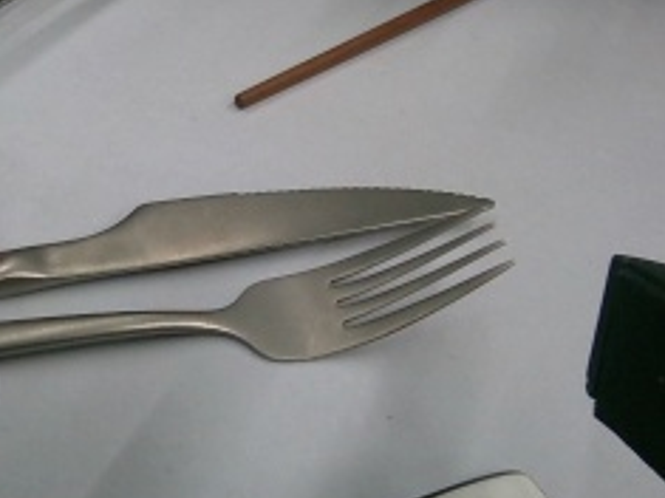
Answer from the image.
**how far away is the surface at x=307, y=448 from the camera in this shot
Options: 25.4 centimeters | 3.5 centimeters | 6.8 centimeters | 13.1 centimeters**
13.1 centimeters

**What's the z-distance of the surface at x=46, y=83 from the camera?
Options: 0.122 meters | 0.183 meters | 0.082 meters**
0.183 meters

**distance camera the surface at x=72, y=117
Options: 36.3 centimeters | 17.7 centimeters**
17.7 centimeters

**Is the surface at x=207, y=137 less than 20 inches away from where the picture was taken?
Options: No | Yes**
Yes

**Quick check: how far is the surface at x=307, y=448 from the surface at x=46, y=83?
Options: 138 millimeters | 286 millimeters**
138 millimeters

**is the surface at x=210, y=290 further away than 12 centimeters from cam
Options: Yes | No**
Yes

